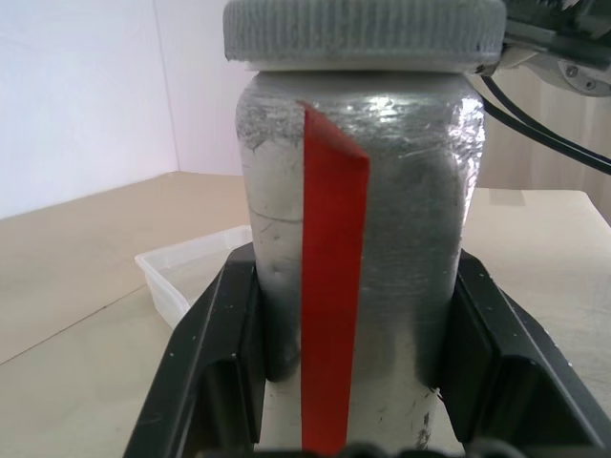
The spot at (285, 228) and the red strip at (331, 287): distance? Answer in a sentence. (Use "NOT_FOUND" if it's out of view.) Answer: Going straight from the spot at (285, 228) to the red strip at (331, 287) covers 0.012 m.
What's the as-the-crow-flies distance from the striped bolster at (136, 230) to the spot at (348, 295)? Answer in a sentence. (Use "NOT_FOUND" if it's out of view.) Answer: NOT_FOUND
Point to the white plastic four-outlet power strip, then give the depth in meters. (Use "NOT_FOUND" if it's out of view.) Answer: NOT_FOUND
